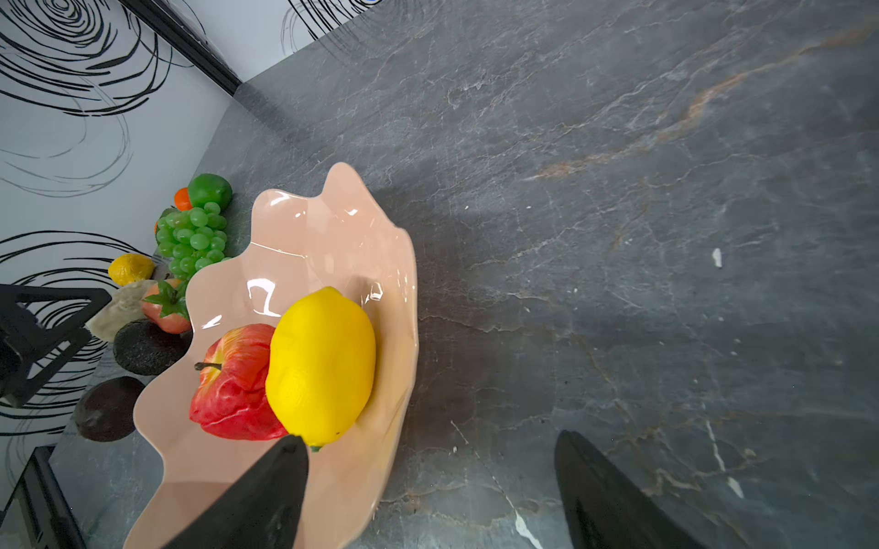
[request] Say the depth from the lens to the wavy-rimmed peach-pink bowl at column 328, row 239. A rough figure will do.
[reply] approximately 10 inches
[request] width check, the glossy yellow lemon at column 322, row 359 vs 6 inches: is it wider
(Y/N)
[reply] N
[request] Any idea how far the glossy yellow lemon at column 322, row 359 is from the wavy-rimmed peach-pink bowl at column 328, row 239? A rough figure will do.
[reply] approximately 4 inches
